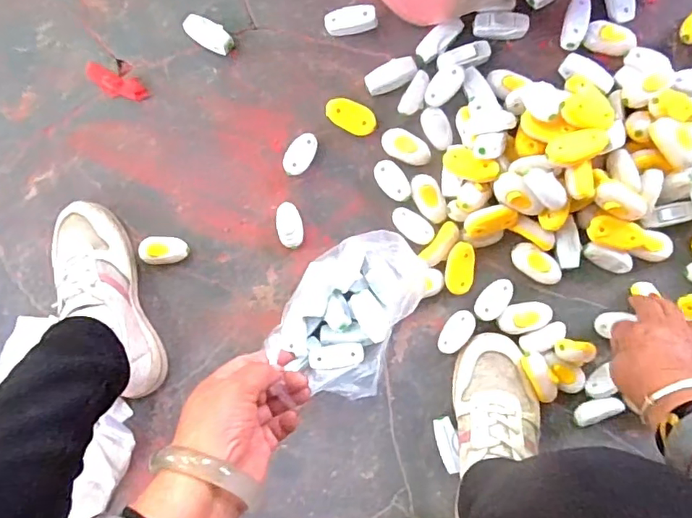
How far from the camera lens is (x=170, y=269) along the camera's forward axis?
25.75 inches

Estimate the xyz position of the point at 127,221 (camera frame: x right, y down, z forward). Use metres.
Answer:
(-0.273, -0.046, 0.645)

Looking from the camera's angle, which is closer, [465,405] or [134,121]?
[465,405]

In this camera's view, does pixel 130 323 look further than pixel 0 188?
No

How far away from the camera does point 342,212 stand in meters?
0.634

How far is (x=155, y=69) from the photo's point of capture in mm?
656

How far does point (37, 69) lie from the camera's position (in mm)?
671

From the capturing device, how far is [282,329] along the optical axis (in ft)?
1.932

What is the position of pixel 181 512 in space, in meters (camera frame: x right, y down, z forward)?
(-0.092, 0.141, 0.288)

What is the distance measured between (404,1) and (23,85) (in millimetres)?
500

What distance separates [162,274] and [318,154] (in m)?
0.249

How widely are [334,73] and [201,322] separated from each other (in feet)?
1.157

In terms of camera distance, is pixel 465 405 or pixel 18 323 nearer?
pixel 465 405

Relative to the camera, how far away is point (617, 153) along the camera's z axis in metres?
0.564

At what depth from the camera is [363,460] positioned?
621 millimetres

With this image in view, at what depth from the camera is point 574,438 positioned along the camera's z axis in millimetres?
602

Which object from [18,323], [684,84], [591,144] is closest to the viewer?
[591,144]

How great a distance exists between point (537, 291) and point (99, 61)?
0.610 metres

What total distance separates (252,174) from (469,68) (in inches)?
11.38

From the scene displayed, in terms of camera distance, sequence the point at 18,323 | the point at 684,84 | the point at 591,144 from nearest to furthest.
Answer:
the point at 591,144 < the point at 684,84 < the point at 18,323

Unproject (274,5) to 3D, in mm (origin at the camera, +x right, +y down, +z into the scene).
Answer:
(-90, -321, 656)

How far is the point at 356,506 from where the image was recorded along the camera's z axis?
61.9cm

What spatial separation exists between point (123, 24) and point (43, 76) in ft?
0.410
